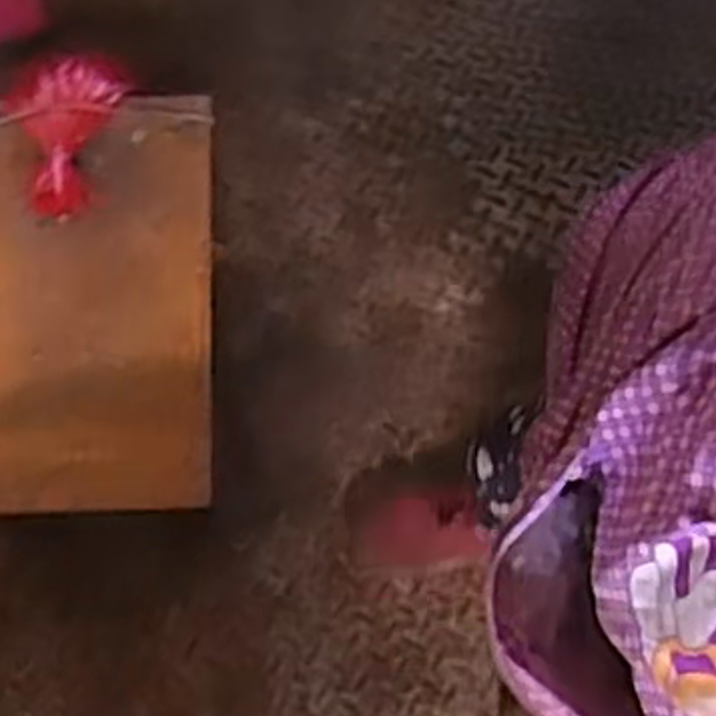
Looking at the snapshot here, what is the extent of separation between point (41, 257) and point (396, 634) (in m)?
0.563

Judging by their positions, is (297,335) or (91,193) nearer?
(91,193)

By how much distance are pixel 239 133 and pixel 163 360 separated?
0.491 metres

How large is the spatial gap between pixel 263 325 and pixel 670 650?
1.130 metres

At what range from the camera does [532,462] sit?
1.962ft

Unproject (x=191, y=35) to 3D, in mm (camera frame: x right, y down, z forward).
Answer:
(-234, -453, 1648)

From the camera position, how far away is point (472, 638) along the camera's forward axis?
1316 mm

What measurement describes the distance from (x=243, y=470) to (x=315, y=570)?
0.154m

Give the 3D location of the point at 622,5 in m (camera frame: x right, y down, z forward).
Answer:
(0.371, -0.495, 1.658)

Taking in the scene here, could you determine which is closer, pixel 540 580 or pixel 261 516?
pixel 540 580

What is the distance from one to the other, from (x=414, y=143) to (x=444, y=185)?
0.074m

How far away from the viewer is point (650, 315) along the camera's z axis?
528 millimetres

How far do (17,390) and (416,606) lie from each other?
0.495 metres

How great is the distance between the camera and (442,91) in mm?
1598

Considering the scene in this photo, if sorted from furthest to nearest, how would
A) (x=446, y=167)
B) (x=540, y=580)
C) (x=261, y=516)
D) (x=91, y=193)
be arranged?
(x=446, y=167) → (x=261, y=516) → (x=91, y=193) → (x=540, y=580)

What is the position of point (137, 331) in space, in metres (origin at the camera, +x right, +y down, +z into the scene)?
(-0.228, -0.028, 1.224)

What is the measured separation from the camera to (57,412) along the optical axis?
1181 millimetres

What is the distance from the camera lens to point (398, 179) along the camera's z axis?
60.86 inches

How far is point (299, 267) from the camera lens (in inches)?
58.97

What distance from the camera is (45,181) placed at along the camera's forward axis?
1254 mm

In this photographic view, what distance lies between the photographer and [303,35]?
1.639 m

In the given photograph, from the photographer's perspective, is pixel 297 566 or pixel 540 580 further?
pixel 297 566

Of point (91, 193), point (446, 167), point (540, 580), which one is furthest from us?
point (446, 167)
